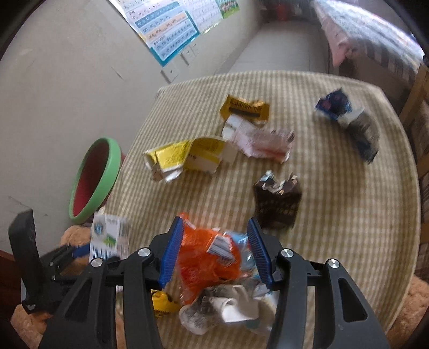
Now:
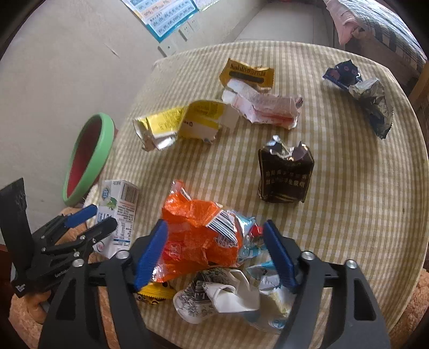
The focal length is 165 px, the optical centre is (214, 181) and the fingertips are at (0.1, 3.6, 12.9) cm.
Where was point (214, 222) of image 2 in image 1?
[215, 246]
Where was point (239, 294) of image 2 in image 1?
[240, 306]
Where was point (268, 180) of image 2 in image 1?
[262, 209]
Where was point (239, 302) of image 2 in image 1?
[240, 312]
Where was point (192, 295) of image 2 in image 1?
[197, 309]
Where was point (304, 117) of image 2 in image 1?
[296, 149]
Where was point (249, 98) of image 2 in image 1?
[246, 133]
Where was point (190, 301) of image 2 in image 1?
[195, 314]
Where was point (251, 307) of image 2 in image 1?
[251, 316]
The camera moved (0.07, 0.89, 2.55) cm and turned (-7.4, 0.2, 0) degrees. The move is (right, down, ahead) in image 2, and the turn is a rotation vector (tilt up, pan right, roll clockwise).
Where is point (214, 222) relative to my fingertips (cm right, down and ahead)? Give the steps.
Match in image 1: (215, 246)
Lens distortion: small
With the camera's turn undone = (215, 246) rotated by (7.4, -0.2, 0) degrees = (214, 222)
Shift in x = 214 − 214 = 0 px, too small to triangulate
Depth by eye ≈ 10.6 cm
Right of the camera = (x − centre x) × depth / focal length = (214 − 214) × 10.6 / 165 = 0.0 cm
Down from the camera = (y − centre y) × depth / focal length = (222 − 181) × 10.6 / 165 = 2.6 cm
Offset = (right, down, depth) − fingertips = (0.0, 2.6, 10.6) − (0.1, 3.6, 12.9) = (-0.1, -1.0, -2.3) cm
Between the fingers? maybe
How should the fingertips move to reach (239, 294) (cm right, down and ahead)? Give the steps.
Match in image 1: (240, 306)
Lens distortion: too large to triangulate
Depth by eye ≈ 12.5 cm
Right of the camera ≈ 2.3 cm
Down from the camera ≈ 10.5 cm
Offset = (right, down, depth) − fingertips = (2.3, 10.5, 12.5) − (0.1, 3.6, 12.9) = (2.2, 6.9, -0.4) cm
Between the fingers? no
